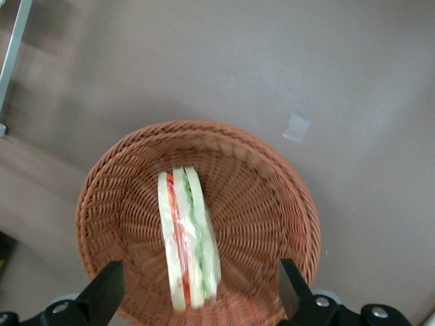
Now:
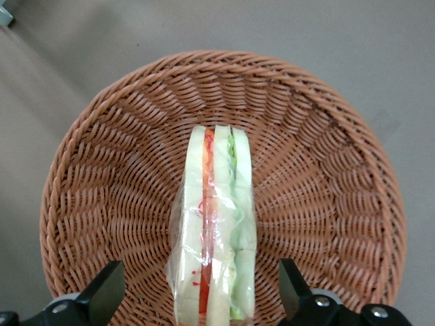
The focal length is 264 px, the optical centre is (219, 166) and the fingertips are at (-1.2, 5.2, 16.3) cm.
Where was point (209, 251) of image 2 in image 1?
[184, 263]
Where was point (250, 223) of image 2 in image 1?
[206, 238]
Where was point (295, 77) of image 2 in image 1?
[212, 128]
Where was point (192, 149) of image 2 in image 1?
[161, 193]
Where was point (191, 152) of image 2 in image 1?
[160, 196]
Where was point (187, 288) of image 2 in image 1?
[176, 290]
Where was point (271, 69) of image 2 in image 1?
[194, 128]
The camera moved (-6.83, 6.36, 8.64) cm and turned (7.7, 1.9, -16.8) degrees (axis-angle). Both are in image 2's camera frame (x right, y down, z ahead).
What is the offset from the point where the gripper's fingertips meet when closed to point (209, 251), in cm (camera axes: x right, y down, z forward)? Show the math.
Same point in image 1: (184, 263)
Lens distortion: small
Without the rotation = (184, 263) rotated by (-7.7, -1.9, 16.8) degrees = (139, 289)
Shift in x = 139 - 209 = -70 px
Pixels from centre = 139 - 219 = -80 px
Depth = (focal length * move right - pixels from centre * move ahead) / shift = (264 * (-6.83) - (-80) * 8.64) / (-70) = (-1803.12 - (-691.2)) / (-70) = -1111.92 / (-70) = 15.9 cm
Right of the camera = (x - centre x) * depth / focal length = (209 - 219) * 15.9 / 264 = -0.6 cm
Down from the camera = (y - centre y) * depth / focal length = (251 - 166) * 15.9 / 264 = 5.1 cm
From the fingertips = (right, down, depth) - fingertips = (-0.6, 5.1, 15.9) - (-1.2, 5.2, 16.3) = (0.6, -0.1, -0.4) cm
Between the fingers? yes
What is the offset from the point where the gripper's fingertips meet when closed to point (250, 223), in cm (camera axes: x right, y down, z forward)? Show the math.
Same point in image 1: (206, 238)
Lens distortion: small
Without the rotation = (206, 238) rotated by (-7.7, -1.9, 16.8) degrees = (170, 269)
Shift in x = 170 - 250 = -80 px
Pixels from centre = 170 - 219 = -49 px
Depth = (focal length * move right - pixels from centre * move ahead) / shift = (264 * (-6.83) - (-49) * 8.64) / (-80) = (-1803.12 - (-423.36)) / (-80) = -1379.76 / (-80) = 17.2 cm
Right of the camera = (x - centre x) * depth / focal length = (250 - 219) * 17.2 / 264 = 2.0 cm
Down from the camera = (y - centre y) * depth / focal length = (223 - 166) * 17.2 / 264 = 3.7 cm
From the fingertips = (right, down, depth) - fingertips = (2.0, 3.7, 17.2) - (-1.2, 5.2, 16.3) = (3.2, -1.5, 0.9) cm
Between the fingers? maybe
